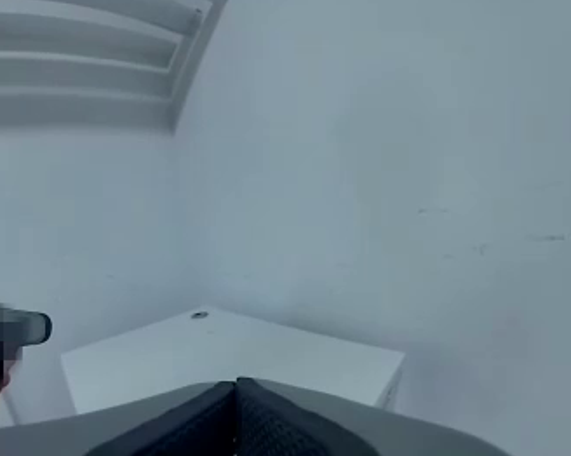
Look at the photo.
With the point at (413, 281) as zero, what's the depth of the table located at (260, 338)?
Answer: It's 100 mm deeper.
Say which is nearer to the lens: the point at (256, 397) or the point at (13, 126).
Answer: It's the point at (256, 397).
Which object, the point at (174, 143) or the point at (430, 195), has more distance to the camera?
Answer: The point at (174, 143) is the more distant one.
the camera and the point at (84, 39) more than 500 mm apart? True or false?
Answer: True.
